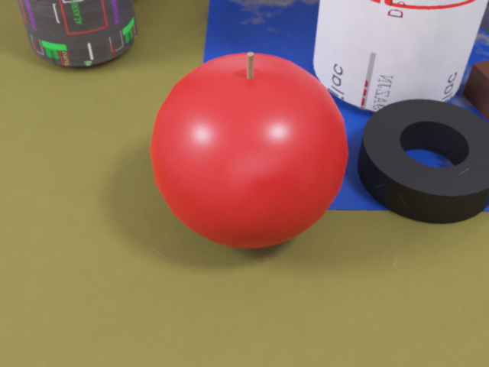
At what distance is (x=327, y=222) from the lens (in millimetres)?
269

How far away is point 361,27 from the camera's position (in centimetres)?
28.4

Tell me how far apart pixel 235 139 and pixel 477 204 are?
4.90 inches

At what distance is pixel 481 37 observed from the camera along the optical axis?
37.3cm

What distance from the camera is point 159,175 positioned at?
0.229m

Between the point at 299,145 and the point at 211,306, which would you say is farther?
the point at 211,306

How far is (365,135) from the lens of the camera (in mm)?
281

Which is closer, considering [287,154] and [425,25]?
[287,154]

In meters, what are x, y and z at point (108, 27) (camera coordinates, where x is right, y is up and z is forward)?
(-0.076, 0.087, 0.331)

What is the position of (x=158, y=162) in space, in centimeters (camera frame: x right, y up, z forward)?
(-3.3, 0.8, 22.7)

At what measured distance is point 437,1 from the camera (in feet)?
0.870

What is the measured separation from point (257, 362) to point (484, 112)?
19.0 cm

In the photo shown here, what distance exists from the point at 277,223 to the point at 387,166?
0.074 m

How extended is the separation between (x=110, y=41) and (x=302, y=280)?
0.182 metres

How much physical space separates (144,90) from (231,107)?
0.450 ft

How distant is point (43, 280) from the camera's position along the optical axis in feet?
0.809

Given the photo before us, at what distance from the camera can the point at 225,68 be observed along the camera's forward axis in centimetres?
22.5

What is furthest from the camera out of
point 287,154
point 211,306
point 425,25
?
point 425,25

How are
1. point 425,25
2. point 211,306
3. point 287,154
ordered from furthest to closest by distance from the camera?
point 425,25, point 211,306, point 287,154

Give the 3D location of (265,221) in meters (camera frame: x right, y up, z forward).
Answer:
(0.008, -0.014, 0.217)

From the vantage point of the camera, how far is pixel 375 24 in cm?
27.9

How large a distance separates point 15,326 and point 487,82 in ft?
0.840
